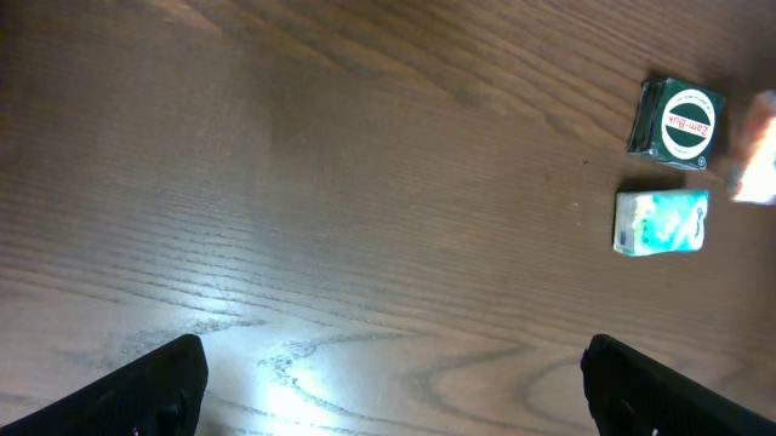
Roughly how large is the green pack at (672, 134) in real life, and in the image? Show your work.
Physical size ≈ 6.6 cm
Edge pixels: (665, 163), (686, 82)
Apparent size = sqrt((686 - 665)^2 + (163 - 82)^2) = 84 px
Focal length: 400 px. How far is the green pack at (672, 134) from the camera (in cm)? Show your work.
Distance = focal length * physical size / apparent size = 400 * 6.6 / 84 = 31.4 cm
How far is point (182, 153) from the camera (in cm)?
24.9
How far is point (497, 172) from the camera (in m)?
0.310
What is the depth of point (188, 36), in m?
0.240
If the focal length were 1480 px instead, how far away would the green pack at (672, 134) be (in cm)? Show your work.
Distance = focal length * physical size / apparent size = 1480 * 6.6 / 84 = 116.3 cm
